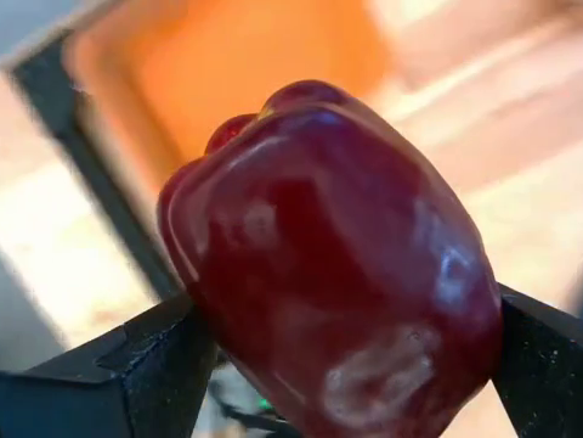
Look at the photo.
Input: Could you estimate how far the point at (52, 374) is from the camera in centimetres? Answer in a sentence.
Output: The camera's distance to the point at (52, 374) comes out to 5.8 centimeters.
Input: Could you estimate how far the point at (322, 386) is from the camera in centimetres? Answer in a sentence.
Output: The camera's distance to the point at (322, 386) comes out to 7.9 centimeters.
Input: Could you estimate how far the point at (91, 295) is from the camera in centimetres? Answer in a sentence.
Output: The camera's distance to the point at (91, 295) comes out to 36.6 centimeters.
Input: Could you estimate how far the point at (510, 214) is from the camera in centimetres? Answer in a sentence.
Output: The camera's distance to the point at (510, 214) comes out to 31.5 centimeters.
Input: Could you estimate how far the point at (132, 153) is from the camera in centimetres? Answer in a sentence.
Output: The camera's distance to the point at (132, 153) comes out to 27.2 centimeters.
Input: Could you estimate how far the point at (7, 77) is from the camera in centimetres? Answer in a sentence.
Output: The camera's distance to the point at (7, 77) comes out to 32.2 centimeters.
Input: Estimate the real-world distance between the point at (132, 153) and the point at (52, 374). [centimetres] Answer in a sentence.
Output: Taking depth into account, the point at (132, 153) and the point at (52, 374) are 23.6 centimeters apart.
